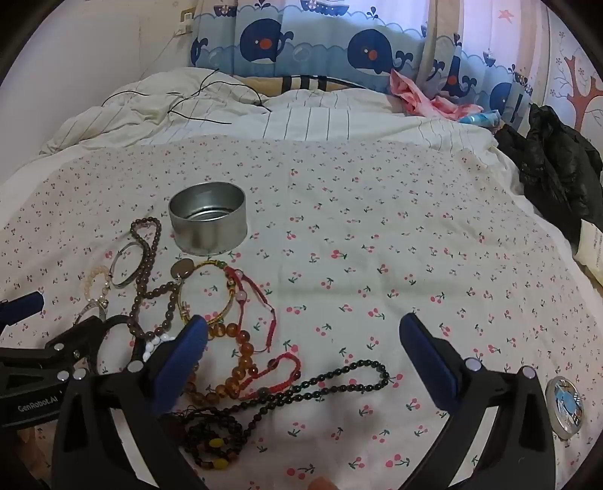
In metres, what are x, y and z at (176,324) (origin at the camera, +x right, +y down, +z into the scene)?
(-0.107, 0.058, 0.172)

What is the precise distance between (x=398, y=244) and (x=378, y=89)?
2.662ft

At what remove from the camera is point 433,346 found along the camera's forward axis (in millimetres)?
74

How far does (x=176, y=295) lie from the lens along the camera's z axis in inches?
7.35

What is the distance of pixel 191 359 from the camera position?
8.5 cm

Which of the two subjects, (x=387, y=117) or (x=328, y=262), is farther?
(x=387, y=117)

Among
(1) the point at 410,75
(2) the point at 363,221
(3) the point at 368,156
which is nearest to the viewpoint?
(2) the point at 363,221

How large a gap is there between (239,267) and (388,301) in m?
0.143

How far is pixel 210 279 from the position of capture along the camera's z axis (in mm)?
205

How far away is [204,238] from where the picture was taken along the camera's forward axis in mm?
219

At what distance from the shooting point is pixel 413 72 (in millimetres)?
626

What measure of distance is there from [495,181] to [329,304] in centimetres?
53.0

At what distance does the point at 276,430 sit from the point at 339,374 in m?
0.063

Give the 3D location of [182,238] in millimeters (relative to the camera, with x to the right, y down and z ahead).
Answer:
(-126, -18, 224)

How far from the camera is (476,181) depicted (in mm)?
397

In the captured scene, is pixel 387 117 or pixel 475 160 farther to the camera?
pixel 387 117

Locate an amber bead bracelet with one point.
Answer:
(234, 362)

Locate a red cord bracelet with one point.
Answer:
(279, 368)

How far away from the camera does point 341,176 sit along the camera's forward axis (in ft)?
1.174

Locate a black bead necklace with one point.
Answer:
[339, 381]
